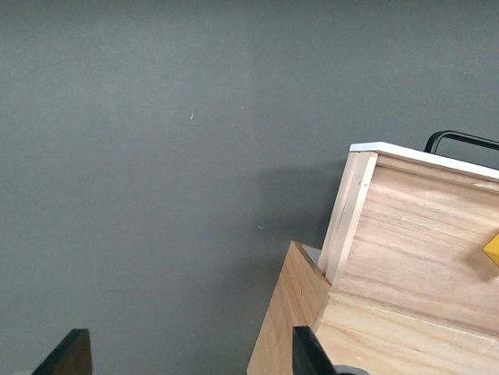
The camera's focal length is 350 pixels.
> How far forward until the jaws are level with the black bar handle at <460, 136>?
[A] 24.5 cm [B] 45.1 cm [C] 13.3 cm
A
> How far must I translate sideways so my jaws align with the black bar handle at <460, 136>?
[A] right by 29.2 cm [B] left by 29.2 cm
A
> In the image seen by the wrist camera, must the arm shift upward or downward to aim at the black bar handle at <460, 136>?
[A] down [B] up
B
